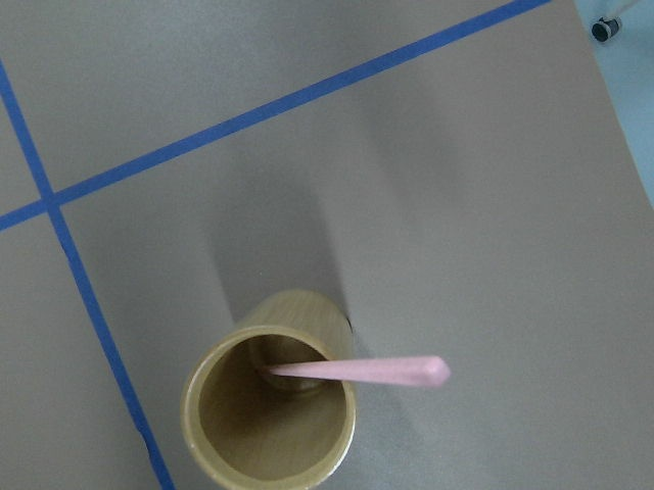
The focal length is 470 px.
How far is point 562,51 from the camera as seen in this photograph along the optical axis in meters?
0.33

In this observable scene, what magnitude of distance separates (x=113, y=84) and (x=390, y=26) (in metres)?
0.20

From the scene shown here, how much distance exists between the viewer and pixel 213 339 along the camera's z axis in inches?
13.86

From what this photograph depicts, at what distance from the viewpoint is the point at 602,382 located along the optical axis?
341 millimetres

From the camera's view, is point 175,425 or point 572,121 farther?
point 175,425

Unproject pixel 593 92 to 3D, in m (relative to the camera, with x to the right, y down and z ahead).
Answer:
(0.185, -0.106, 0.330)

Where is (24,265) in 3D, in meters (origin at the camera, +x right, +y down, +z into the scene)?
(-0.229, 0.017, 0.355)

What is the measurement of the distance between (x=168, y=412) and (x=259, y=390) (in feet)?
0.29

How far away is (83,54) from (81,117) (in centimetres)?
4.6

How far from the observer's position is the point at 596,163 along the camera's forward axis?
0.33 metres

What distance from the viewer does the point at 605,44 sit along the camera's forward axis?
1.16 m

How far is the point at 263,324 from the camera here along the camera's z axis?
0.22 m

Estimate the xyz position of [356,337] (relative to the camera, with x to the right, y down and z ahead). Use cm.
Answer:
(2.0, 6.9, 34.7)

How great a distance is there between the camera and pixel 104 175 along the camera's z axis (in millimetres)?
348

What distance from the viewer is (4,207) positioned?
1.157ft

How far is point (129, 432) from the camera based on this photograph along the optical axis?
35.9cm

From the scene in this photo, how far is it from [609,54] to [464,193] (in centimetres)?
110.2

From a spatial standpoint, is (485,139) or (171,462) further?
(171,462)

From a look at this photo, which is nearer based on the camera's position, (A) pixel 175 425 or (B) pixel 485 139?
(B) pixel 485 139

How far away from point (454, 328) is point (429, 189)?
4.03 inches

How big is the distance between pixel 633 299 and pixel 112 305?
37.9 centimetres
